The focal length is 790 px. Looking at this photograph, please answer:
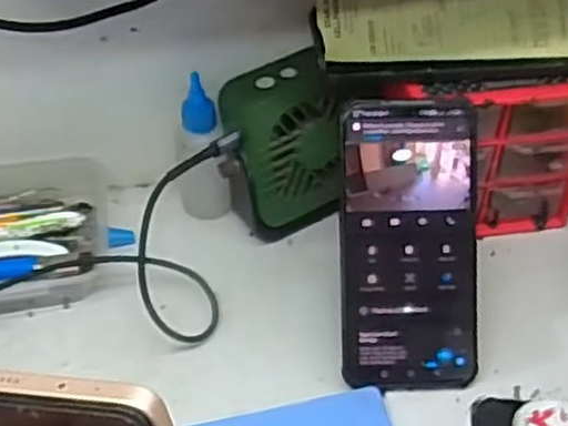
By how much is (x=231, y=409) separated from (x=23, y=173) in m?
0.226

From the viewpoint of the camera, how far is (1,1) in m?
0.455

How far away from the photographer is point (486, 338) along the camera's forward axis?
1.594 feet

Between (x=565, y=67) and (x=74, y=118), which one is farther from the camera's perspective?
(x=74, y=118)

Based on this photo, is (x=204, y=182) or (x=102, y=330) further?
(x=204, y=182)

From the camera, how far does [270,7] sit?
19.93 inches

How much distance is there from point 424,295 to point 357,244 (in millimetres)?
48

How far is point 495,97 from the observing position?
45.6cm

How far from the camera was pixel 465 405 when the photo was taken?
1.477ft

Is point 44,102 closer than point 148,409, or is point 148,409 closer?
point 148,409

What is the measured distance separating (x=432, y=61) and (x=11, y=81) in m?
0.263

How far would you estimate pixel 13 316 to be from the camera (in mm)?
497

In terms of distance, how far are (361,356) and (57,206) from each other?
0.228 metres

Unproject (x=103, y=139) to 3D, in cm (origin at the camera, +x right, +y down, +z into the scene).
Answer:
(-12.1, -5.0, 53.5)

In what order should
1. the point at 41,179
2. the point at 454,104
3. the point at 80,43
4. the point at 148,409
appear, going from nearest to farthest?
the point at 148,409 → the point at 454,104 → the point at 80,43 → the point at 41,179

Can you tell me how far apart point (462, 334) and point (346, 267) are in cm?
7.6

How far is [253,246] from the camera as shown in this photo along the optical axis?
0.537m

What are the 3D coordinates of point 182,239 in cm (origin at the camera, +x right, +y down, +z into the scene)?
(-6.9, 1.8, 53.7)

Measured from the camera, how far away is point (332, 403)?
0.449 meters

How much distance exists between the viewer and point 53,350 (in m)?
0.487

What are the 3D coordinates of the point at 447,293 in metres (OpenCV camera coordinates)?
(0.093, 0.046, 0.450)

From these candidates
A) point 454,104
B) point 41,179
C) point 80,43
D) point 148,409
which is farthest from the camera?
point 41,179

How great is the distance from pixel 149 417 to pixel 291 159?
29.7 centimetres
